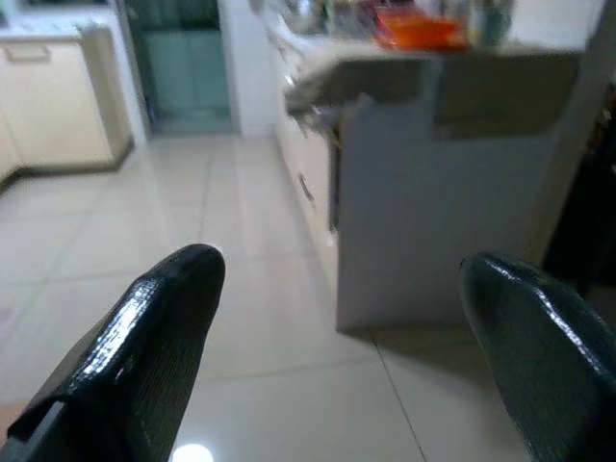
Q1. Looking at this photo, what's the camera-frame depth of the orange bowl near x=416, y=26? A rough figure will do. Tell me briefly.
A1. 31 in or so.

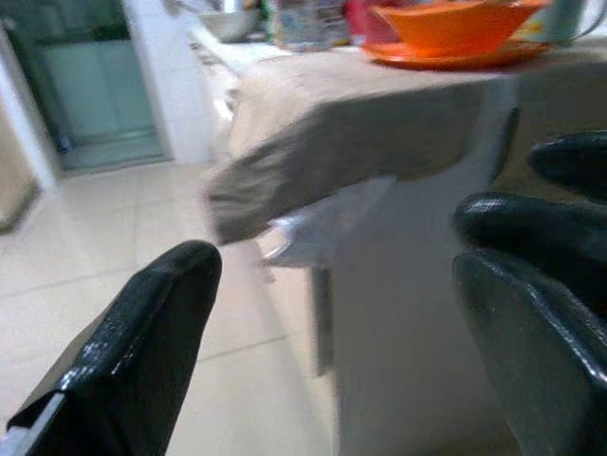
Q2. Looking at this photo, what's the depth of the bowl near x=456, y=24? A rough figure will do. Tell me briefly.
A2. 15 in or so.

